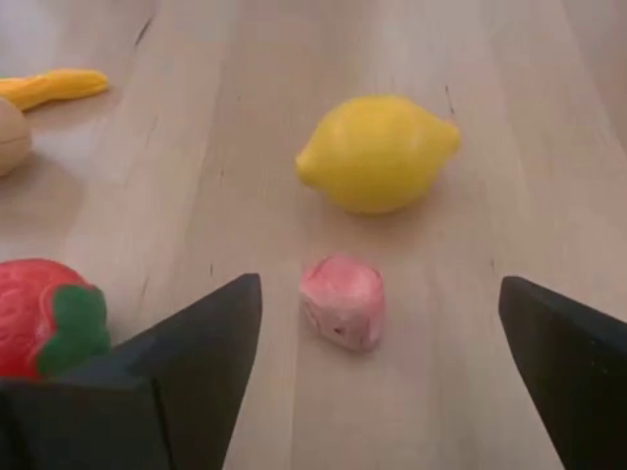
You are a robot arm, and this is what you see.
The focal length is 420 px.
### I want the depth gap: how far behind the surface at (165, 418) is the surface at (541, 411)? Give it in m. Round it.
0.02

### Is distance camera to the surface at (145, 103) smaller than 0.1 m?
No

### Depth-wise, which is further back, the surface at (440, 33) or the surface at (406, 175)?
surface at (440, 33)

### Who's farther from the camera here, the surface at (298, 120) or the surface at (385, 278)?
surface at (298, 120)

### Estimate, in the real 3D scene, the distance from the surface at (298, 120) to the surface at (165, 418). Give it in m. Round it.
0.16

